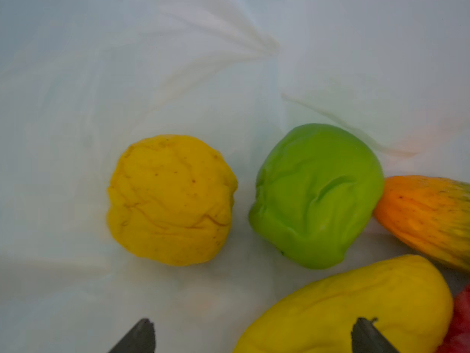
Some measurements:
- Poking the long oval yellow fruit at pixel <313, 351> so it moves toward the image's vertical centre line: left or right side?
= right
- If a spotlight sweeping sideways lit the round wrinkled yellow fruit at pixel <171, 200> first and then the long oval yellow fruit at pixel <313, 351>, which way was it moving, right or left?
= right
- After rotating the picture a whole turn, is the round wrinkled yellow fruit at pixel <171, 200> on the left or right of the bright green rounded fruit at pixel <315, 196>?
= left
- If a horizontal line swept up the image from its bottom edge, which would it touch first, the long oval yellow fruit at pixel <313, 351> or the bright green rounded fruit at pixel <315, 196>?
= the long oval yellow fruit
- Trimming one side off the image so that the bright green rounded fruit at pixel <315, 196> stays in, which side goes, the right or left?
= left
